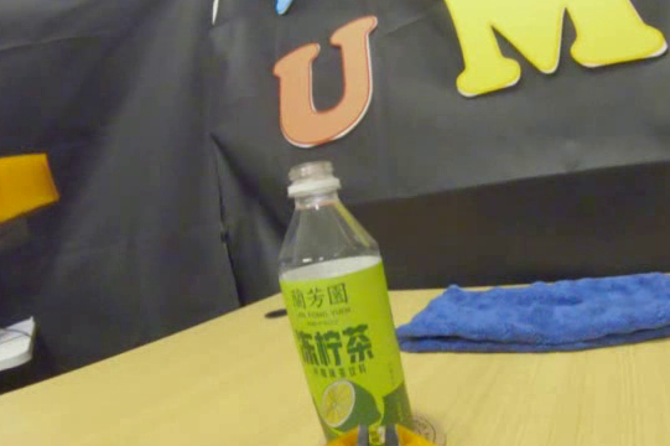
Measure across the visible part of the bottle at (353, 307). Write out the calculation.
True size ≈ 5.0 cm
Endpoints: (290, 321), (388, 300)
Size in pixels = √((388 − 290)² + (321 − 300)²) = 100 px
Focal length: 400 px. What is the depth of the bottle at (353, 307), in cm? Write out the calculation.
Distance from the camera = focal length × true size ÷ size in pixels = 400 × 5.0 ÷ 100 = 20.0 cm
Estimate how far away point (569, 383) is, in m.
0.285
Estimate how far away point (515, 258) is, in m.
0.588
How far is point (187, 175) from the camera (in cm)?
103.0
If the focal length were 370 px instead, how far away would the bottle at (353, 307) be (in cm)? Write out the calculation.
Distance from the camera = focal length × true size ÷ size in pixels = 370 × 5.0 ÷ 100 = 18.5 cm
